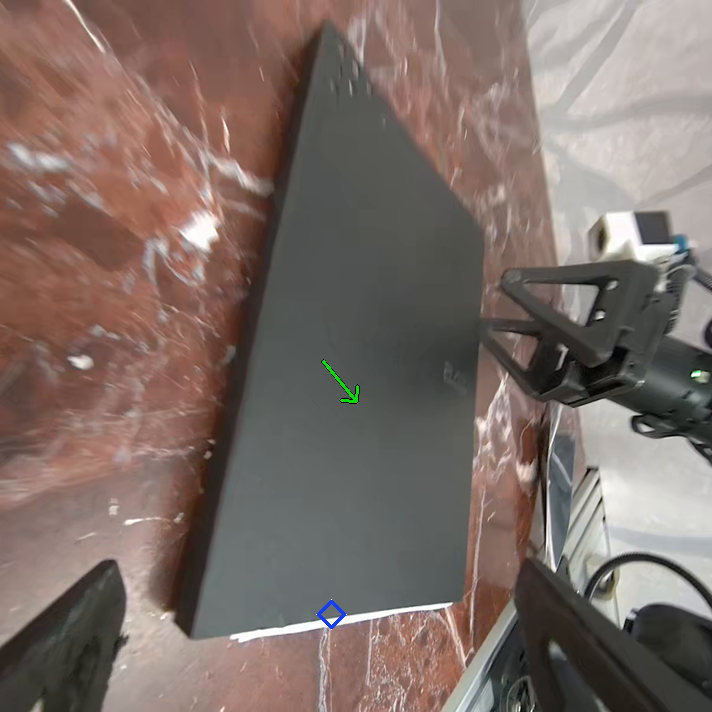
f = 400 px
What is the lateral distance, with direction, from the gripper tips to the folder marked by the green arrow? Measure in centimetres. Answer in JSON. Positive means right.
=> {"right_cm": 2.5}
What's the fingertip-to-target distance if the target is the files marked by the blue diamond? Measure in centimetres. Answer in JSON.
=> {"answer_cm": 14.3}
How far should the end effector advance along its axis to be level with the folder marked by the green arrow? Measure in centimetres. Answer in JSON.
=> {"answer_cm": 14.0}
